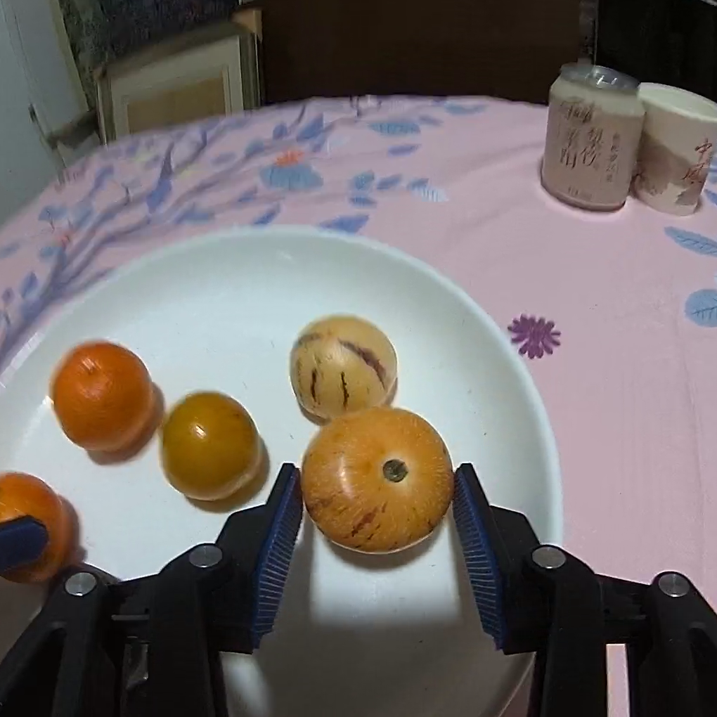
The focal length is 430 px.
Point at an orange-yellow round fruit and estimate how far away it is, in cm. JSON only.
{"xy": [378, 478], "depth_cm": 11.6}
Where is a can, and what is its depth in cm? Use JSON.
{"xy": [597, 113], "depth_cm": 20.4}
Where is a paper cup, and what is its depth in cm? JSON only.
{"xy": [683, 126], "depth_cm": 19.5}
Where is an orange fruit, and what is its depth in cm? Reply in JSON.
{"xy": [101, 389], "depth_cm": 14.5}
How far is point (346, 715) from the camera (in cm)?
10.1
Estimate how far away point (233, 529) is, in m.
0.090
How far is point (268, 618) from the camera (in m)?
0.075
